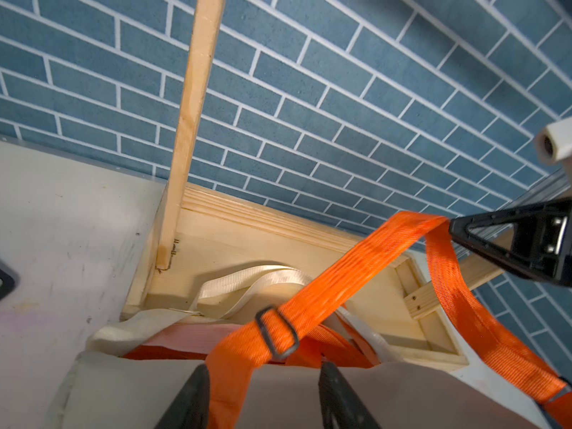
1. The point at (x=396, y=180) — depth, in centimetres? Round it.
58 centimetres
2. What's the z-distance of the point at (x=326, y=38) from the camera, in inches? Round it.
14 inches
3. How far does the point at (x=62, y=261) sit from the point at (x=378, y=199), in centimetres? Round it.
62 centimetres
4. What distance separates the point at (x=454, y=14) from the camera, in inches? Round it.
15 inches
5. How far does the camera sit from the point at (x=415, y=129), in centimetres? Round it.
49 centimetres
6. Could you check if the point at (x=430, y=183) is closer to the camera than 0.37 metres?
no
